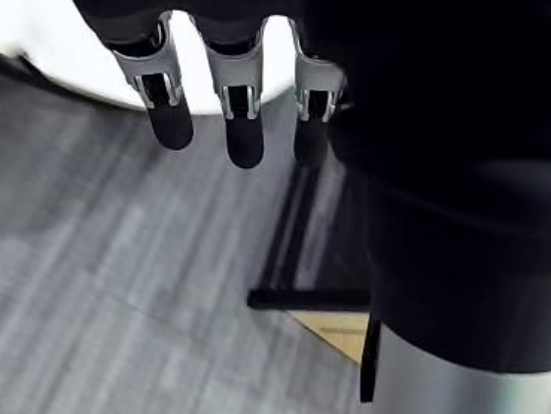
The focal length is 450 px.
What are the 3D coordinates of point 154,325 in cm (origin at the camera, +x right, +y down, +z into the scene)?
(-20.6, 20.5, 80.0)

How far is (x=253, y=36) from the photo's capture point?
12.5cm

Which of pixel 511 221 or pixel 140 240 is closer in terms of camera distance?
pixel 511 221

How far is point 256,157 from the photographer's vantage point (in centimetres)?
22.6

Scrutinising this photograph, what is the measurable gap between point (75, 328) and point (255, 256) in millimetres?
401

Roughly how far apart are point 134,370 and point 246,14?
2.562 ft

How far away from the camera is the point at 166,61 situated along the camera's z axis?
0.133 metres

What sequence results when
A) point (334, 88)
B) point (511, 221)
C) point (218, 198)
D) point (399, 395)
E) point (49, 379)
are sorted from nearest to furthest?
1. point (511, 221)
2. point (399, 395)
3. point (334, 88)
4. point (49, 379)
5. point (218, 198)

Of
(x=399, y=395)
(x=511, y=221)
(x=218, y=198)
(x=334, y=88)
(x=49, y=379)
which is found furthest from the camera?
(x=218, y=198)

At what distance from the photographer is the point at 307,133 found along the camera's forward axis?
0.586ft

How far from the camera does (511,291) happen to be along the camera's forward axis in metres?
0.057

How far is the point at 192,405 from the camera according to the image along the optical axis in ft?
2.760

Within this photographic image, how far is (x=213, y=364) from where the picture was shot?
2.917 feet

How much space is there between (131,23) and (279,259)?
91.8cm

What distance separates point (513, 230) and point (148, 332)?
0.806 m

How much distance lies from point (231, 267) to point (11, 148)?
441 mm

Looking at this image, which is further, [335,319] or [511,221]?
[335,319]

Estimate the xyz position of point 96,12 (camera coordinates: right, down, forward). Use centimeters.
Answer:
(-3.2, -3.5, 8.8)

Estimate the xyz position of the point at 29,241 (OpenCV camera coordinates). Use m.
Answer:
(-0.336, 0.050, 0.668)

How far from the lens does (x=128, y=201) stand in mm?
791

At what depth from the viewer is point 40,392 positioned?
2.151 feet

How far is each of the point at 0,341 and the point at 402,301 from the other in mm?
691

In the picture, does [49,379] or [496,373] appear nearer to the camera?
[496,373]
